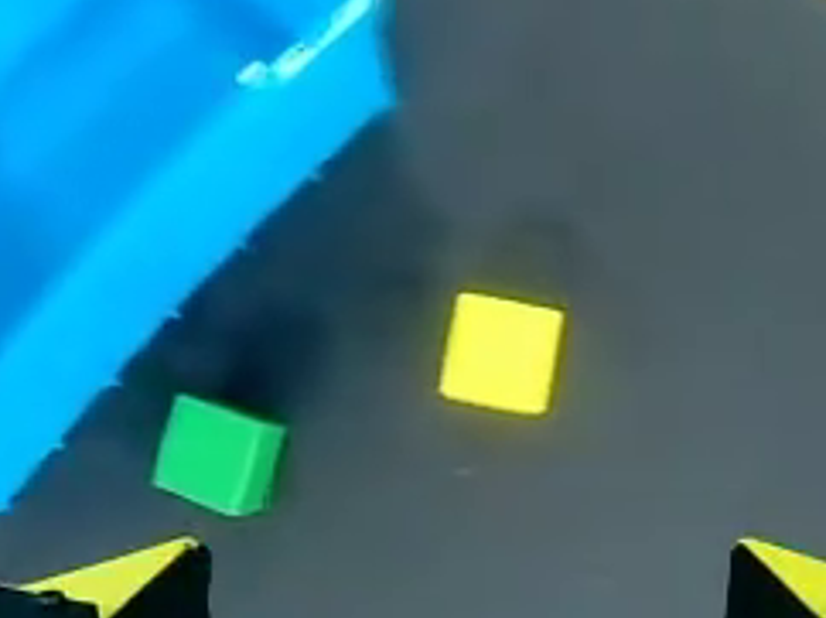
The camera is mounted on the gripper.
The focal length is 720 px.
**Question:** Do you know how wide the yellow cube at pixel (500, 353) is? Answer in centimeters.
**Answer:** 3.4 cm

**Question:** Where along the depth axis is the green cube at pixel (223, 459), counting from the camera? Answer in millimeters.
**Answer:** 202 mm

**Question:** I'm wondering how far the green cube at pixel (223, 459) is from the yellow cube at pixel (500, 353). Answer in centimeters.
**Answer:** 8.9 cm

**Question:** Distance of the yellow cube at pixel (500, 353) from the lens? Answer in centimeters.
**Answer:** 20.5 cm

